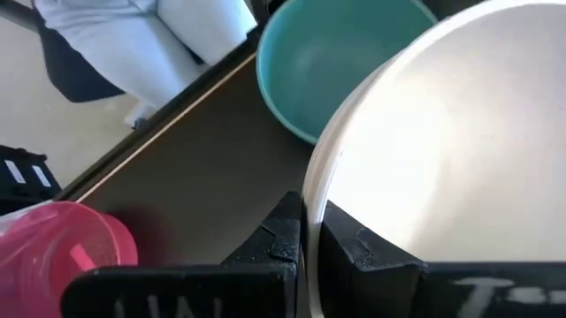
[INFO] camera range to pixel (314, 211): 85 millimeters
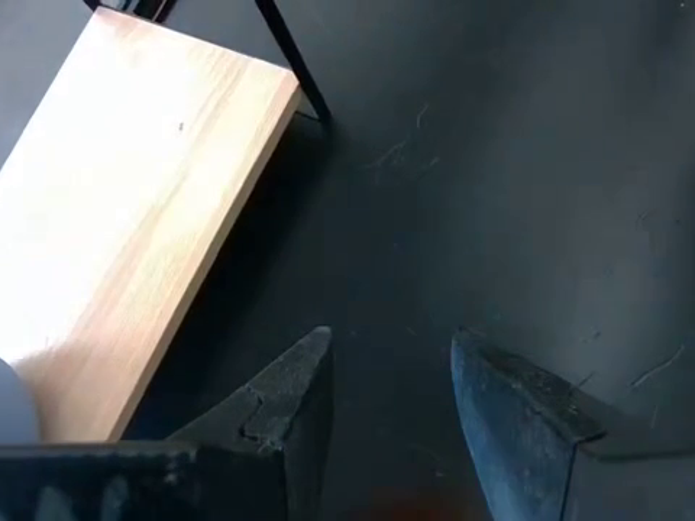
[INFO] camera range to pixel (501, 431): 78 millimeters
